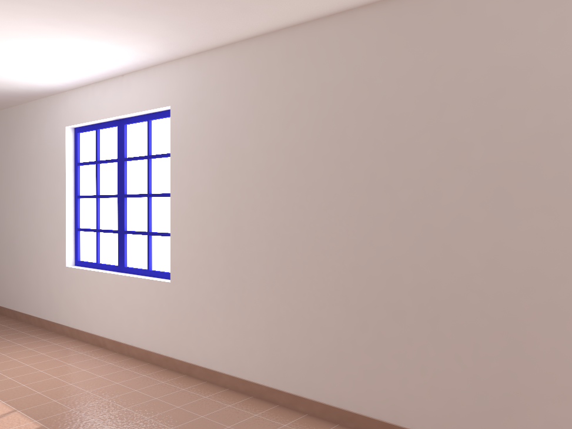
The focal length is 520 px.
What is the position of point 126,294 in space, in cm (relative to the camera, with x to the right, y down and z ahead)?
(-143, 71, 464)

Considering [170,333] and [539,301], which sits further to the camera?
[170,333]

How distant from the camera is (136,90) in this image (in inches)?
178

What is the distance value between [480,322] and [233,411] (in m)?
1.67

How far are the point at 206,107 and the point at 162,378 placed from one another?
2106mm

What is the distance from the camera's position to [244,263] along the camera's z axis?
3.69m

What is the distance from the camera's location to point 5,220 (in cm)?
627

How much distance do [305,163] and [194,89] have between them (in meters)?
1.26

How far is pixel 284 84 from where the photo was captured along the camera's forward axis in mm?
3442

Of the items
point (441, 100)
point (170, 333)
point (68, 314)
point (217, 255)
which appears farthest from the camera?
point (68, 314)

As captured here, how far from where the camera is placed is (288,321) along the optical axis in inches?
135

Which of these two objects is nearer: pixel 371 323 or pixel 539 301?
pixel 539 301

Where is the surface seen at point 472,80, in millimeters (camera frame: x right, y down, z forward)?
(945, -679, 2648)

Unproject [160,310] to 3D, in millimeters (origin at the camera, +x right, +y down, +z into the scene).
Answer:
(-1047, 800, 4324)

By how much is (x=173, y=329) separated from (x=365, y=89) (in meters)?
2.45

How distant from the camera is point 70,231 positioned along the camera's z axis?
17.6ft

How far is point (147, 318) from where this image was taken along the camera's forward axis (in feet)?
14.6

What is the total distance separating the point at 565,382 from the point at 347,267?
1.26 metres

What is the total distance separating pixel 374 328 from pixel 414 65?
149cm

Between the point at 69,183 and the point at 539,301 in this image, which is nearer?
the point at 539,301

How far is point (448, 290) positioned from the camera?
273 cm

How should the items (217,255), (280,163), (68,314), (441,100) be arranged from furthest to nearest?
1. (68,314)
2. (217,255)
3. (280,163)
4. (441,100)

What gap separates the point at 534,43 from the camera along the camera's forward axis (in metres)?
2.46
